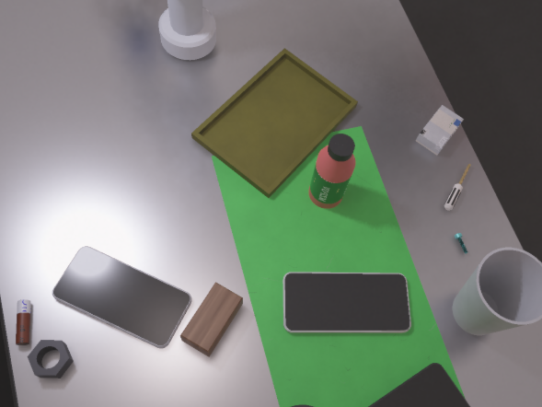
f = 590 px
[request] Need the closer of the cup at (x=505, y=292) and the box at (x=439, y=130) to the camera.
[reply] the cup
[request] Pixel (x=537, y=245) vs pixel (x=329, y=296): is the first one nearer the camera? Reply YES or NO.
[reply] NO
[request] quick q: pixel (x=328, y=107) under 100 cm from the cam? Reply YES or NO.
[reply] YES
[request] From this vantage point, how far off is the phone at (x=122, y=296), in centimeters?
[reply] 70.4 cm
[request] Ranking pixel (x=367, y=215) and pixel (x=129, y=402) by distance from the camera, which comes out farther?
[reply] pixel (x=367, y=215)
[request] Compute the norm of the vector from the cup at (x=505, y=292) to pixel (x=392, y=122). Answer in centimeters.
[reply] 28.6 cm
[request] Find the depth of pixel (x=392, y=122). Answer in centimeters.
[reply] 84.3 cm
